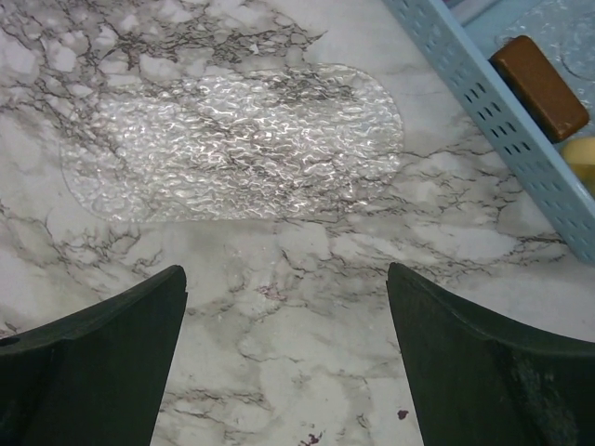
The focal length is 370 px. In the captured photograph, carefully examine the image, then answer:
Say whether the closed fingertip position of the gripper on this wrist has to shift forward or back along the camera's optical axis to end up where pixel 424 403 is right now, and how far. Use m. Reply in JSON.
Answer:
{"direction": "back", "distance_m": 0.044}

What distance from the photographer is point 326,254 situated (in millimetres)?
295

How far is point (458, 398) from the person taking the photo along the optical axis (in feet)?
0.267

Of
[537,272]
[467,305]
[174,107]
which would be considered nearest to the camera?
[467,305]

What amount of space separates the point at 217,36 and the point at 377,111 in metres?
0.144

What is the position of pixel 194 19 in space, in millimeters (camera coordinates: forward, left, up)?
(295, 86, 168)

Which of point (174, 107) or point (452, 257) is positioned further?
point (174, 107)

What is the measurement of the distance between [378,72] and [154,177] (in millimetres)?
203

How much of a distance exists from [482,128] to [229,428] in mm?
325

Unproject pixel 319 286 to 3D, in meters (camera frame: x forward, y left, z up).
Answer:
(0.299, -0.015, -0.050)

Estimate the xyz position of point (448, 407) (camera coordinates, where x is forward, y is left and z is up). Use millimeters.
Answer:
(88, -36, -44)

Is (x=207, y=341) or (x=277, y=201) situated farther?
(x=207, y=341)

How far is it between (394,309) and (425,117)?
0.615 feet

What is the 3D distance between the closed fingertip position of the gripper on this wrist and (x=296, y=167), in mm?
158

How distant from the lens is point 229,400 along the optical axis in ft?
1.051

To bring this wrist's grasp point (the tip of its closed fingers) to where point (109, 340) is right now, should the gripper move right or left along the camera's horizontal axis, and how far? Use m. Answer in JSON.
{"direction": "left", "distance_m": 0.042}

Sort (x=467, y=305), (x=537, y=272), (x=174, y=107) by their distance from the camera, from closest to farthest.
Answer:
(x=467, y=305)
(x=537, y=272)
(x=174, y=107)

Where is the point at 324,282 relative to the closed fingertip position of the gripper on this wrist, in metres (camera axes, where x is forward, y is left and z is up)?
(0.149, -0.026, -0.027)

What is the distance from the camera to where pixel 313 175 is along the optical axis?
291 millimetres

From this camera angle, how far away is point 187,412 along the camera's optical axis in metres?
0.328

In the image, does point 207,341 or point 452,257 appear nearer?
point 452,257

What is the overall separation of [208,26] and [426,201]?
0.224 meters

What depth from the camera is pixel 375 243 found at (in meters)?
0.289

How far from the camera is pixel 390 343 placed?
0.294 m

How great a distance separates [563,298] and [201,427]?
1.052 feet

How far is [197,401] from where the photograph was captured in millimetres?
325

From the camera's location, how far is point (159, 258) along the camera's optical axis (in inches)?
12.54
